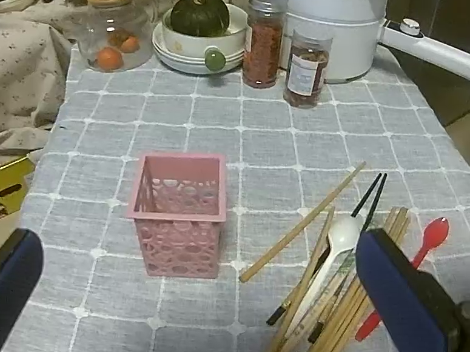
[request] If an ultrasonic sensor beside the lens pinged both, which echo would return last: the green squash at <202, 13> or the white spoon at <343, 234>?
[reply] the green squash
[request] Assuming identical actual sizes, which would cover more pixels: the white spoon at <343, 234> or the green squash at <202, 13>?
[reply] the white spoon
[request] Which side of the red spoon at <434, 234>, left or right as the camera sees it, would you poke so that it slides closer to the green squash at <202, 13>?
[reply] right
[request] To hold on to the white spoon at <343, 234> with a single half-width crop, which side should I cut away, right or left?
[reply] left
